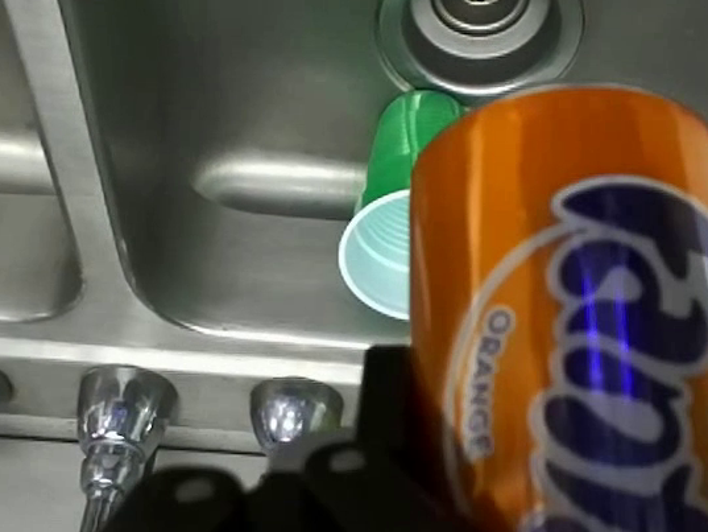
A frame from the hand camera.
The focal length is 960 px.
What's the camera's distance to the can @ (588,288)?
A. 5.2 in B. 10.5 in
A
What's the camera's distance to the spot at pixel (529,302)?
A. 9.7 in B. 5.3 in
B
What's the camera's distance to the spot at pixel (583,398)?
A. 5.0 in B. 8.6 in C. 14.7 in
A
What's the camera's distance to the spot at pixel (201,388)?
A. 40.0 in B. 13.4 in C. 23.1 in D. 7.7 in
C
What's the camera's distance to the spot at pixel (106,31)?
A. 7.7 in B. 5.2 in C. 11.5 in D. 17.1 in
D
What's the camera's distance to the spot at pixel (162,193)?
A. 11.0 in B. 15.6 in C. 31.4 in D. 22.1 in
D
